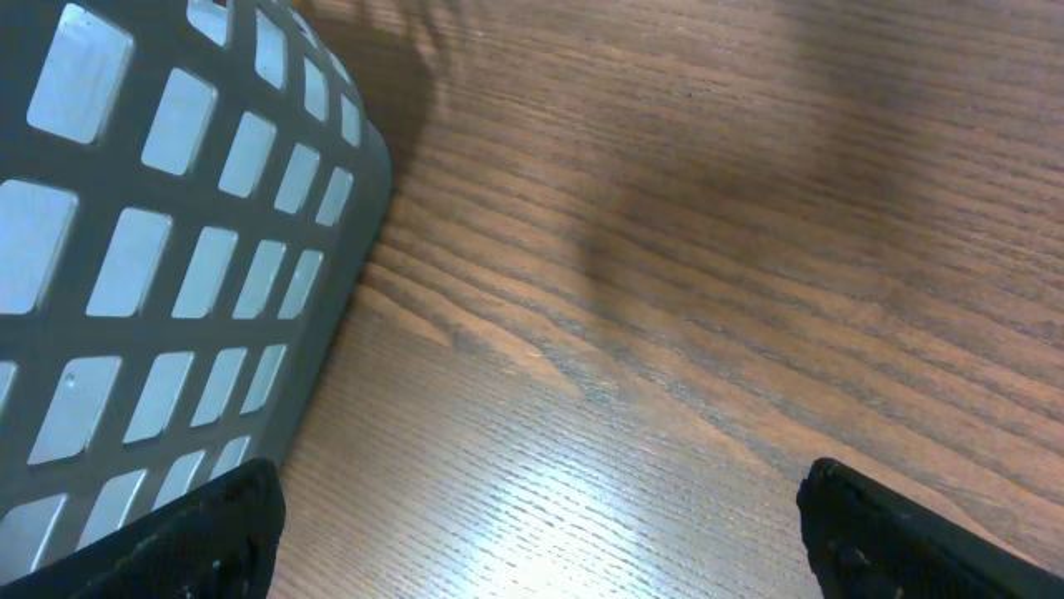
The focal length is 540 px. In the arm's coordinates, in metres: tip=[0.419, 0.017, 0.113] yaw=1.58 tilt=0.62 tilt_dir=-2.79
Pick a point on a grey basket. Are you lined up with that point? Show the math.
Grey basket: pixel (197, 172)
Going straight down, the gripper lands at: (600, 424)
Offset right in the image ≈ -0.080 m
Offset up in the image ≈ 0.066 m
Image right, in the arm's axes = (cos(yaw), sin(yaw)) = (cos(1.58), sin(1.58)) = (-0.009, 1.000)
Image up, in the arm's axes = (-sin(yaw), cos(yaw)) = (-1.000, -0.009)
Move = offset right × image right + offset up × image up = -0.080 × (-0.009, 1.000) + 0.066 × (-1.000, -0.009) = (-0.065, -0.081) m
Goal = tip + move = (0.419, 0.017) + (-0.065, -0.081) = (0.354, -0.064) m
Distance to move = √((-0.065)² + (-0.081)²) = 0.104 m
Lined up (within 0.02 m)? 0.104 ≥ 0.02, so no
